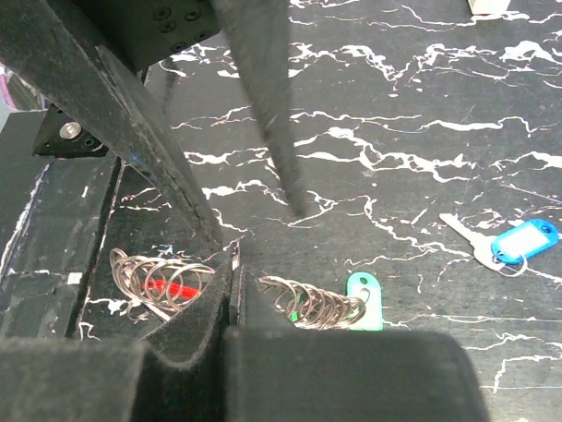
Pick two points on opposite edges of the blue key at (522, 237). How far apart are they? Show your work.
Actual span ≈ 2.2 cm
Endpoints: (517, 226), (532, 255)
Apparent span = √((532 - 517)² + (255 - 226)²) = 33 px
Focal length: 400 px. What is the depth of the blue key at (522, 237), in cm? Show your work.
Distance from the camera = focal length · actual span / apparent span = 400 · 2.2 / 33 = 26.7 cm
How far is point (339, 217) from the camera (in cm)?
29.8
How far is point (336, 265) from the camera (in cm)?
27.9
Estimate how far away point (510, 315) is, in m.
0.25
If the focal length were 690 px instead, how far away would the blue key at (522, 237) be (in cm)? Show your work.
Distance from the camera = focal length · actual span / apparent span = 690 · 2.2 / 33 = 46.0 cm
